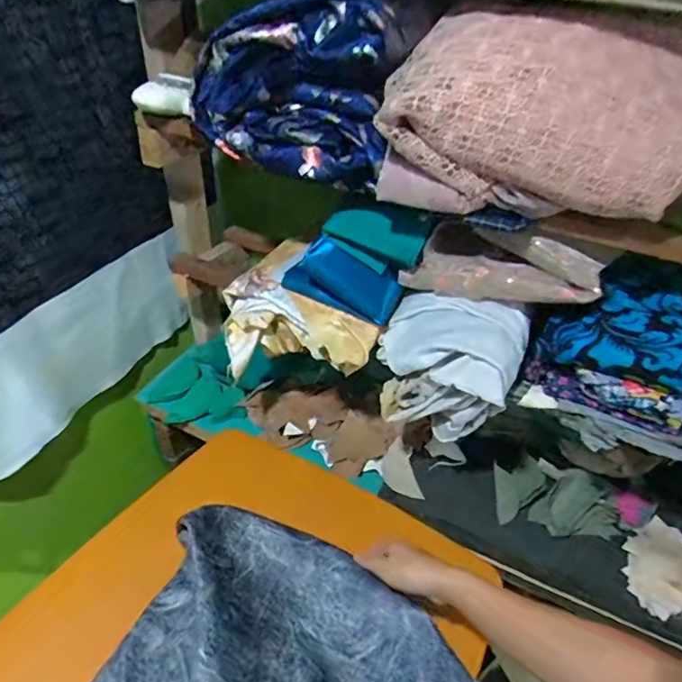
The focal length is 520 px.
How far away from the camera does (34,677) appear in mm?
630

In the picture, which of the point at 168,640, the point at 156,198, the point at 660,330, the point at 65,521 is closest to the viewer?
the point at 168,640

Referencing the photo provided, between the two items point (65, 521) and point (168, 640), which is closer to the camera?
point (168, 640)

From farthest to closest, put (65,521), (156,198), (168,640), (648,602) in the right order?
(65,521)
(156,198)
(648,602)
(168,640)

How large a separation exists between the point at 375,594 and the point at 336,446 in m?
0.41

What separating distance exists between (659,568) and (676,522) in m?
0.11

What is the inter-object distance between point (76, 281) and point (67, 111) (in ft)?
0.86

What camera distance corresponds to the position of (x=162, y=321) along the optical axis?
111.3 centimetres

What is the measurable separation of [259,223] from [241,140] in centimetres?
43.1

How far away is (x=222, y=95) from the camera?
0.66 meters

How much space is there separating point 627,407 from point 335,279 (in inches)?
15.71

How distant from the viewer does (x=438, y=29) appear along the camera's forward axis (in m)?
0.58

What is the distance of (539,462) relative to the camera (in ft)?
3.00

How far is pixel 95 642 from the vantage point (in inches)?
26.92

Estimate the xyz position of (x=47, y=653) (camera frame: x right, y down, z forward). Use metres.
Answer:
(-0.381, 0.405, 0.651)

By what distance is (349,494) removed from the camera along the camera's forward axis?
2.457ft

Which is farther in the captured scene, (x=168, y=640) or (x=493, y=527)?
(x=493, y=527)

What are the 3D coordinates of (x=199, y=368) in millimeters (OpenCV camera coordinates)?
(-296, 59, 1076)

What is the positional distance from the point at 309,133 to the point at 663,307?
1.582 ft

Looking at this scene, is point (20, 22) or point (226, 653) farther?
point (20, 22)

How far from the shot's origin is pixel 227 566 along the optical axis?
0.59 metres

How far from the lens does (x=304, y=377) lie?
105.7cm

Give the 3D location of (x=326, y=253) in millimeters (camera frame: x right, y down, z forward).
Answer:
(-20, -118, 710)
